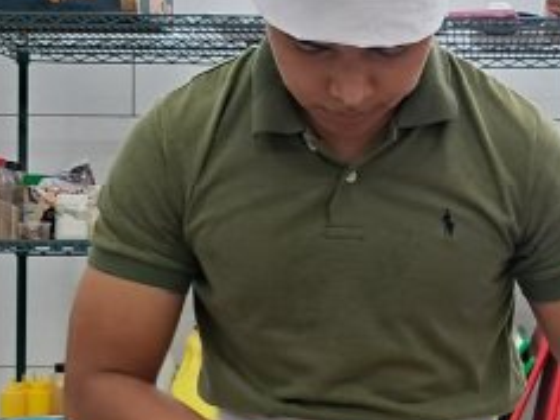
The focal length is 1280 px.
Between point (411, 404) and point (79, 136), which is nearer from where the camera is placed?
point (411, 404)

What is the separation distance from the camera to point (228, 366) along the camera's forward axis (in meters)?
1.34

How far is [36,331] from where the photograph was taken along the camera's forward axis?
2.99m

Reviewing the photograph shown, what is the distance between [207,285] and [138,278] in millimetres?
75

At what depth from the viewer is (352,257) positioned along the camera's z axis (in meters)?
1.26

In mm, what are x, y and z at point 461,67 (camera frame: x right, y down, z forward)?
(191, -150, 1336)

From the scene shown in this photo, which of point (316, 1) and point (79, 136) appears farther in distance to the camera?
point (79, 136)

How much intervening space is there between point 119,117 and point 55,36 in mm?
255

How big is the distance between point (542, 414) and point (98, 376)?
1.42 meters

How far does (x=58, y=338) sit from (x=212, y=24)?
84 centimetres

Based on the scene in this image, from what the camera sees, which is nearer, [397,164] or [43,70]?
[397,164]

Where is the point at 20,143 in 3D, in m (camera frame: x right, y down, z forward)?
(-0.56, -0.15, 2.96)

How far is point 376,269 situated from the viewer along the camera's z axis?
1.26 metres

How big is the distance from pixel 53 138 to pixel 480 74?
1.81m

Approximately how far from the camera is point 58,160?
299 cm

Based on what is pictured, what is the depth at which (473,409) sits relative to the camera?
1300 millimetres

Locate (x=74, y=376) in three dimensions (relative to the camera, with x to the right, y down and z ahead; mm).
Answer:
(-197, 163, 1292)

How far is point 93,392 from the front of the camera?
1.27 metres

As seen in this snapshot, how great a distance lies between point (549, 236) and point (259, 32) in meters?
1.48

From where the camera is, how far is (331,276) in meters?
1.27

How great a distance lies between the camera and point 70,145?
9.79 feet
